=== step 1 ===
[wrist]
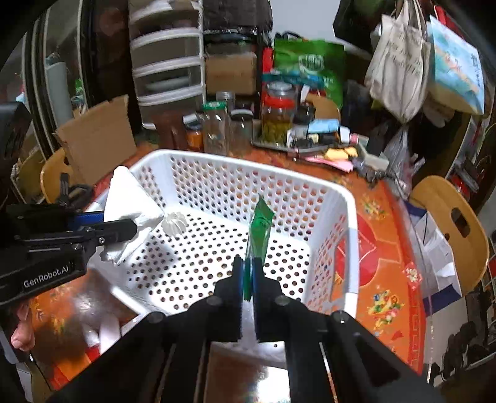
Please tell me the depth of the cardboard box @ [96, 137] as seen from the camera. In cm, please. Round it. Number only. 37
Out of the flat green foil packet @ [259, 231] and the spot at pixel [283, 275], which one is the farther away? spot at pixel [283, 275]
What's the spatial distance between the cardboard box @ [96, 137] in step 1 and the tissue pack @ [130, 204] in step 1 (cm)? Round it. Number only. 42
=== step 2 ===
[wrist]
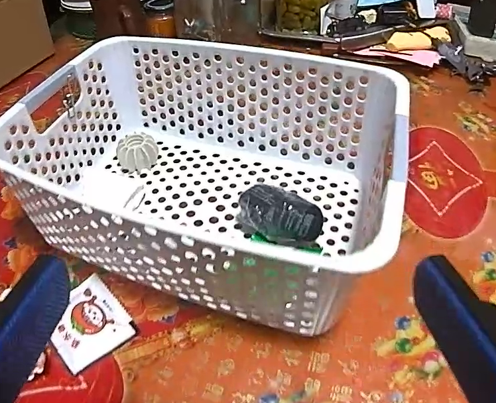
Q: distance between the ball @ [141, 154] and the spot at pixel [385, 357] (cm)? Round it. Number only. 29
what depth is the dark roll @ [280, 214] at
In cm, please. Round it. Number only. 32
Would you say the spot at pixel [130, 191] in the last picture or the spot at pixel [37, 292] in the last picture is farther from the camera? spot at pixel [130, 191] in the last picture
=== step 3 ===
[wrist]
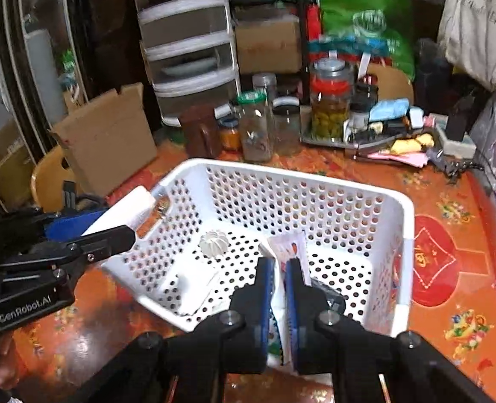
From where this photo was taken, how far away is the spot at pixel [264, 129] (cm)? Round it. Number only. 52
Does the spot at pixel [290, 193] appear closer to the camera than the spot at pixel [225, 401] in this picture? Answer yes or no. no
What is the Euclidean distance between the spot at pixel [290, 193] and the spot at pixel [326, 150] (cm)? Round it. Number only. 29
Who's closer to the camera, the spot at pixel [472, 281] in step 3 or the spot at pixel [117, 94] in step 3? spot at pixel [472, 281] in step 3
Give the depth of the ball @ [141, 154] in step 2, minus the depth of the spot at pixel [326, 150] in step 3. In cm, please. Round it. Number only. -17
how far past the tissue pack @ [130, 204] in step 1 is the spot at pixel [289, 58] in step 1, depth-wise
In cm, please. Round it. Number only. 56
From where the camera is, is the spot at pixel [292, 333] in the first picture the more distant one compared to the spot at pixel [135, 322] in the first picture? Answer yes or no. no
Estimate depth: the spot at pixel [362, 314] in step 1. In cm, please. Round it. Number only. 22
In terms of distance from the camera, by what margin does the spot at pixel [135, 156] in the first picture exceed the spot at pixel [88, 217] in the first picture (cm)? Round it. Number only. 39
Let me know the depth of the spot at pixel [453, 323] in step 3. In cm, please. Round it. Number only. 23
